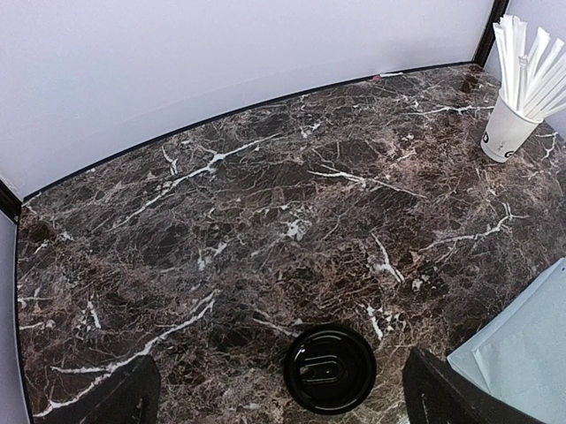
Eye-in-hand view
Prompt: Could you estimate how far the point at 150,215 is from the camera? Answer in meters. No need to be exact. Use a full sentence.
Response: The point at 150,215 lies at roughly 0.38 m from the camera.

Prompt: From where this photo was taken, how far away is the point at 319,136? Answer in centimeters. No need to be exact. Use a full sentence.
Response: The distance from the camera to the point at 319,136 is 46 cm.

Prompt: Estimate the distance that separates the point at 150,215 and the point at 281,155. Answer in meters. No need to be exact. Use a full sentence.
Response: The actual distance between the point at 150,215 and the point at 281,155 is close to 0.20 m.

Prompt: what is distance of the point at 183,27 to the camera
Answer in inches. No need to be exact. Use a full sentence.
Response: The distance between the lens and the point at 183,27 is 14 in.

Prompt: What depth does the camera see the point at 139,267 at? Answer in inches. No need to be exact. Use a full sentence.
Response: Seen from the camera, the point at 139,267 lies at a depth of 13 in.

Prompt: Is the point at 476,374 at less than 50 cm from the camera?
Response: Yes.

